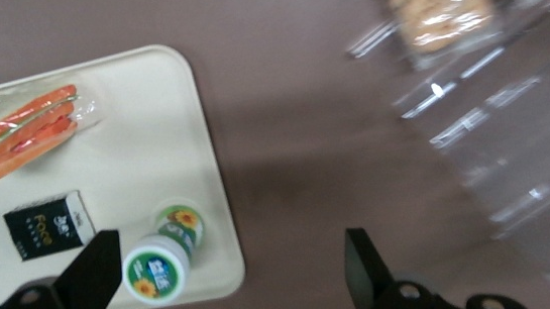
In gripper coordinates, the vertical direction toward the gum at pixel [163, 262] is down.
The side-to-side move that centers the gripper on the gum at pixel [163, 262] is 68 mm to the left.
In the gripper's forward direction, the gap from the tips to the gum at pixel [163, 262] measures 140 mm.
